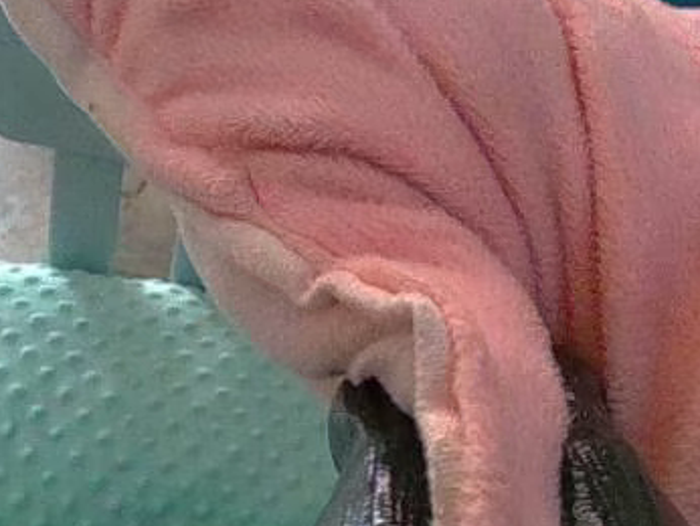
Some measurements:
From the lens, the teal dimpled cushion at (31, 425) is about 18.6 inches away.
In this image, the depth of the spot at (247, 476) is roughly 19.4 inches.
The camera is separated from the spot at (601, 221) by 3.8 inches.
